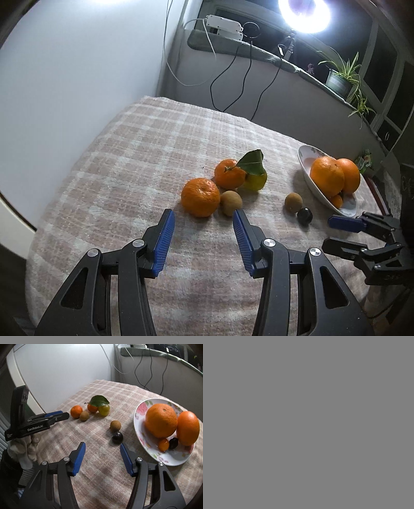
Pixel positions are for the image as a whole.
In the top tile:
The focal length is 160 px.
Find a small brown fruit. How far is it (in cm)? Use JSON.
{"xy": [231, 203], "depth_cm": 16.0}
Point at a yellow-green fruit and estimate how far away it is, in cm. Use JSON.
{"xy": [255, 180], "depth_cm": 19.2}
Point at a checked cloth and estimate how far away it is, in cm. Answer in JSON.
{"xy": [145, 144], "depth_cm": 21.2}
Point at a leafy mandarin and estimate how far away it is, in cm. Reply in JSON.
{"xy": [229, 174], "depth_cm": 18.0}
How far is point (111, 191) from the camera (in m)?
0.149
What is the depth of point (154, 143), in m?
0.218
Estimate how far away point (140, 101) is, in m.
0.299
